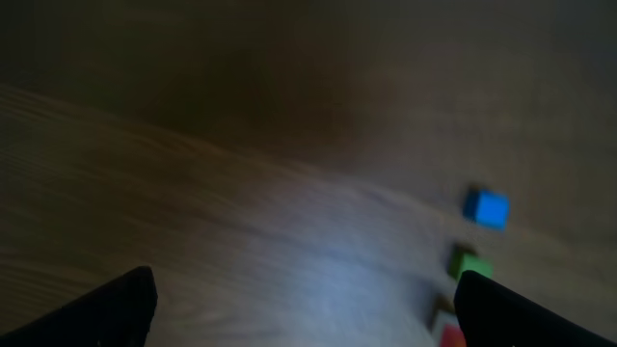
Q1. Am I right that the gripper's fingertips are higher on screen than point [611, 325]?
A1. Yes.

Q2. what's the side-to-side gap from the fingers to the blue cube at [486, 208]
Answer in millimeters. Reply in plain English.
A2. Probably 157 mm right.

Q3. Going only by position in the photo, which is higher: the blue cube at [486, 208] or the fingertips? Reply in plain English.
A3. In the photo, the blue cube at [486, 208] appears higher than the fingertips.

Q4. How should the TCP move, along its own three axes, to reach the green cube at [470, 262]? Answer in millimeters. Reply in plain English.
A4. It's 150 mm right, 133 mm down and 166 mm forward in the gripper's frame.

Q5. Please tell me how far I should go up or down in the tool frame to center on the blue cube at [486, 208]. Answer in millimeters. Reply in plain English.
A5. The up/down offset of the blue cube at [486, 208] from the tool axis, in the gripper's frame, is 80 mm down.

